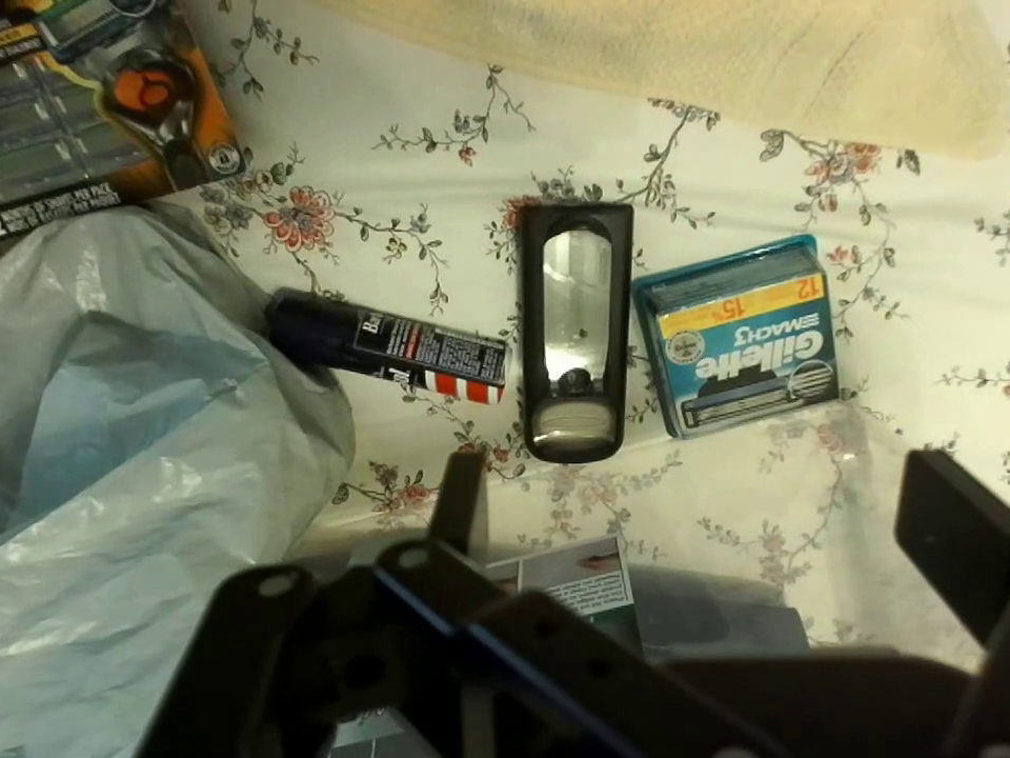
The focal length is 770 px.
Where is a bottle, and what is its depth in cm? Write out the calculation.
Pixel: (386, 342)
Edges: (266, 319), (504, 376)
Size in pixels = sqrt((504 - 266)**2 + (376 - 319)**2) = 245 px
Real size ~ 13.0 cm
Distance = focal length * real size / size in pixels = 770 * 13.0 / 245 = 40.9 cm
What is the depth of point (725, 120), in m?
0.380
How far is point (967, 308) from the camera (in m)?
0.427
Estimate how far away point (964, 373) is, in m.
0.445
